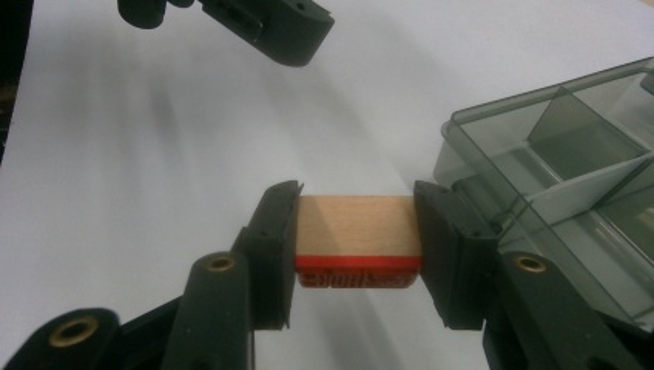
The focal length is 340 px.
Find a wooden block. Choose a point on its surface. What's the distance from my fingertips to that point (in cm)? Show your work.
Where the fingertips would meet: pixel (353, 204), depth ≈ 11.2 cm
Wooden block: pixel (357, 242), depth ≈ 8.1 cm
Forward = object depth − fingertip depth = 8.1 − 11.2 = -3.1 cm
Right of the fingertips ≈ -0.1 cm
Down from the fingertips ≈ 0.7 cm
Total distance = √(forward² + right² + down²) = √((-3.1)² + (-0.1)² + 0.7²) = 3.2 cm
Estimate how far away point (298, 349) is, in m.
0.130
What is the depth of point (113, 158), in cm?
19.0
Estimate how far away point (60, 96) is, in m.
0.223
